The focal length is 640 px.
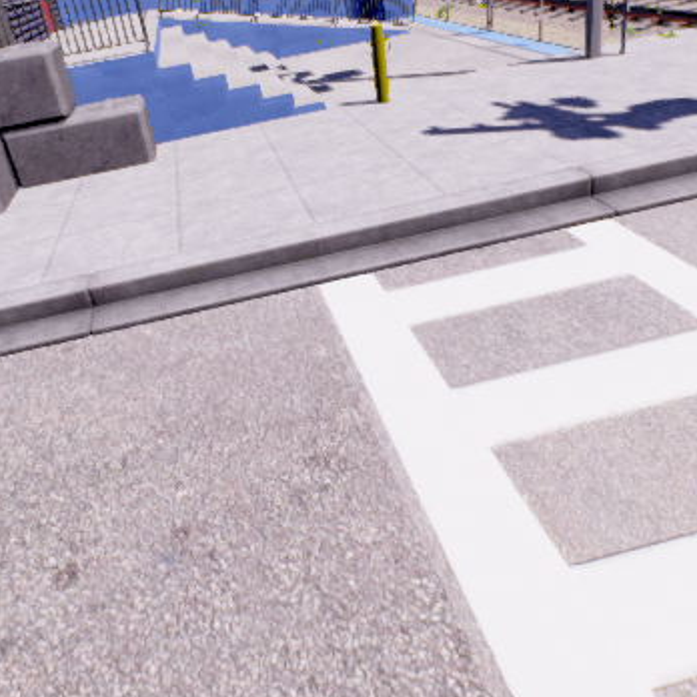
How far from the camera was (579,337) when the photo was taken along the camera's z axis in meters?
4.79

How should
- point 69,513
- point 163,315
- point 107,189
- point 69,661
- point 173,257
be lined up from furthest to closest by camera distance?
point 107,189, point 173,257, point 163,315, point 69,513, point 69,661

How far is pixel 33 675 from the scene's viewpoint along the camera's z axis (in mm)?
3102

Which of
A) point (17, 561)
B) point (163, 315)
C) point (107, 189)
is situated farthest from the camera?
point (107, 189)

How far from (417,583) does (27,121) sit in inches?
313

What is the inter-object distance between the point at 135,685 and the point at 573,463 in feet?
8.21

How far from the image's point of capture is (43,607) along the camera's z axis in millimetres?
3384

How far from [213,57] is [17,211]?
5.16 metres

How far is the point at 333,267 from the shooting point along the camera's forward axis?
19.5 ft

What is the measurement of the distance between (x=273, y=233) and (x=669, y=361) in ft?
11.5

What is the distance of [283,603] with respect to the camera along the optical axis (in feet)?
10.8

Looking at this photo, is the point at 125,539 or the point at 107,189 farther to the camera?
the point at 107,189

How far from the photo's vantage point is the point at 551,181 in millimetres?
6430

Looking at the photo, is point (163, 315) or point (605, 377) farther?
point (163, 315)

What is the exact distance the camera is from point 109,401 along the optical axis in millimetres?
4737

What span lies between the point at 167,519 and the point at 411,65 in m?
11.3

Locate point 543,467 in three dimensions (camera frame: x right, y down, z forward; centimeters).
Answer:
(106, 62, 385)

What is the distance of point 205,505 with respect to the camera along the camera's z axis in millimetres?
3839

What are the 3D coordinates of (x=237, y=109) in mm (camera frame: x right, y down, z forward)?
(-1786, -3861, 9707)

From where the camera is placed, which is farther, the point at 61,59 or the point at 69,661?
the point at 61,59

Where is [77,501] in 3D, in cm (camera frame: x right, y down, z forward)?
(-168, 91, 396)

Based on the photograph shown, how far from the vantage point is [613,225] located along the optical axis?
6134 millimetres

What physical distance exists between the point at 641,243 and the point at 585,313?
4.20ft
